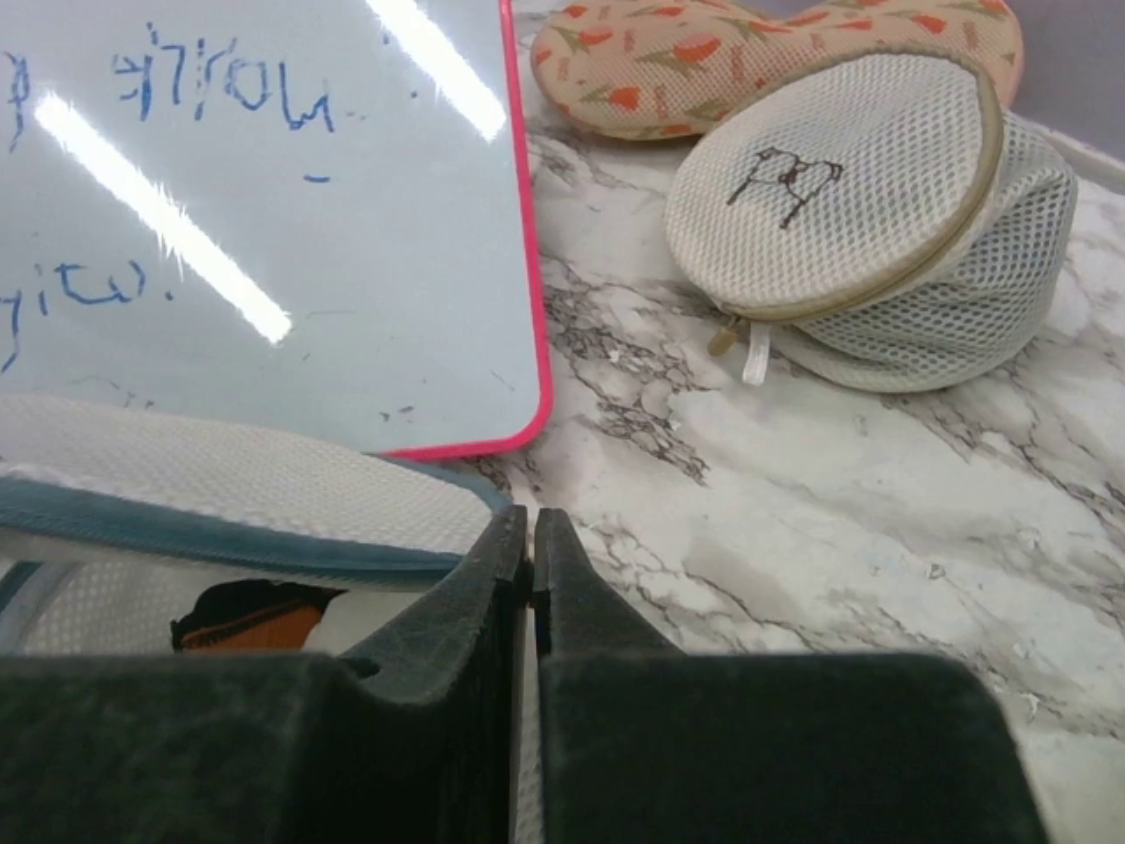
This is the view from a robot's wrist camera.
Input: Suppose the whiteboard at x=174, y=203 gets nudged to the left in the picture; would it end up more centred?
Output: no
Input: The whiteboard at x=174, y=203 would fall on which page of a book spread, right or left, if the image is printed as-is?
Output: left
Input: A crop window starts centred on the image; to move it farther from the laundry bag at x=869, y=210, should it slide left or right?
Output: left
Input: Would the laundry bag at x=869, y=210 be on the right or left hand side of a person facing the camera head-on?
Output: left
